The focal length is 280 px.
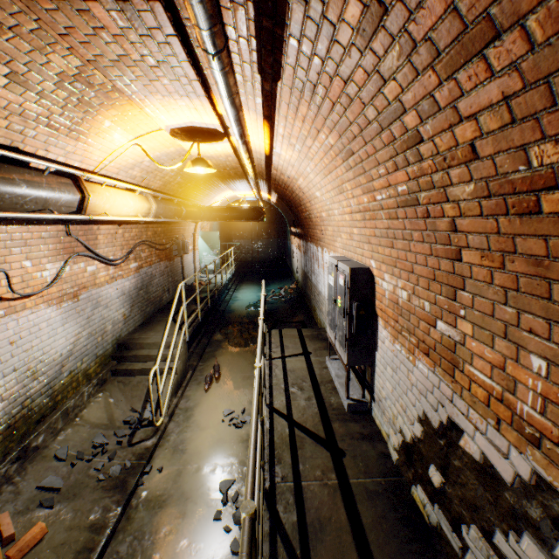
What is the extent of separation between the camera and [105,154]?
4027mm

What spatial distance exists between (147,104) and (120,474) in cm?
467

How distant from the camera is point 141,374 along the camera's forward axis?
561 cm

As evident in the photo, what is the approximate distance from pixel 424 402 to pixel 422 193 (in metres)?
1.69

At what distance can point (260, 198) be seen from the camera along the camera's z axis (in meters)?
9.70

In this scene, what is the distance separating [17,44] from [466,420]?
4078 millimetres

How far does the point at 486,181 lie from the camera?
129cm

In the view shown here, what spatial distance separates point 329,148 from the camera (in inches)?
111

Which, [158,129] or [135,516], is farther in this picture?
[158,129]

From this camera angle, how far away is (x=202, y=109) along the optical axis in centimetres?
320

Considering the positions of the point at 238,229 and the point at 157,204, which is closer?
the point at 157,204

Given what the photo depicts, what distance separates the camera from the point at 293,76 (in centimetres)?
210

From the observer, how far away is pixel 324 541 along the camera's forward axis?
2203 mm

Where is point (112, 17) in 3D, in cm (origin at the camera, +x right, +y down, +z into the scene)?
(-105, -165, 176)

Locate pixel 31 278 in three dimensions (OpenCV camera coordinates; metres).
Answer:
(-3.39, -0.02, 3.82)

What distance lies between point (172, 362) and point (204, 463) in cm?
226

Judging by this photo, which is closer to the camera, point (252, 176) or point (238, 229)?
point (252, 176)

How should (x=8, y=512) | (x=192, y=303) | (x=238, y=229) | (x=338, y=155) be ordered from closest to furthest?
1. (x=338, y=155)
2. (x=8, y=512)
3. (x=192, y=303)
4. (x=238, y=229)

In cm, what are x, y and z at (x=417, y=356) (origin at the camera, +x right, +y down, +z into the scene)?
(119, 67, 241)

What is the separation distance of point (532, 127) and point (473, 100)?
0.85ft

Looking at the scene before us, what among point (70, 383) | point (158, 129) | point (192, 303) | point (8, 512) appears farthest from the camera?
point (192, 303)

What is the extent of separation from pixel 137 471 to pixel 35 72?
463 cm

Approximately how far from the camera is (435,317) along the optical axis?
2096 mm
